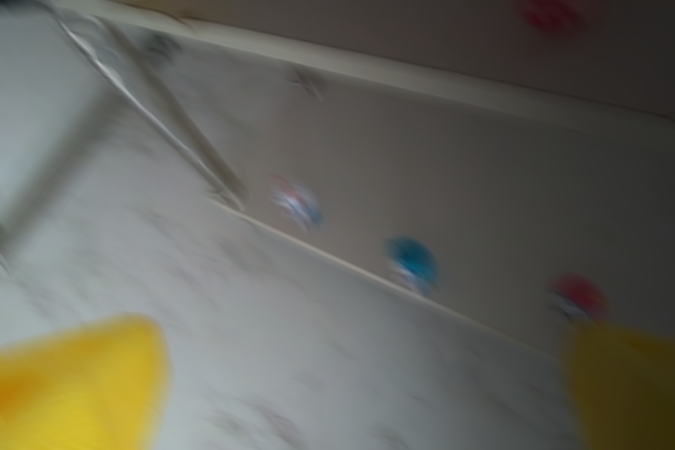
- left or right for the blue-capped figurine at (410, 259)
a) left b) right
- b)
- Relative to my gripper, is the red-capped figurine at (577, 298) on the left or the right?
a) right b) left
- a)
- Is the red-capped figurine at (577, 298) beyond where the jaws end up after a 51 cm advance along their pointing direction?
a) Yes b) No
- b)
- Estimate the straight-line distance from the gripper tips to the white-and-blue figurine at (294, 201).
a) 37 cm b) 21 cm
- a)
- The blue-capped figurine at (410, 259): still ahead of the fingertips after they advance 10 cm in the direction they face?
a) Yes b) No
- a)
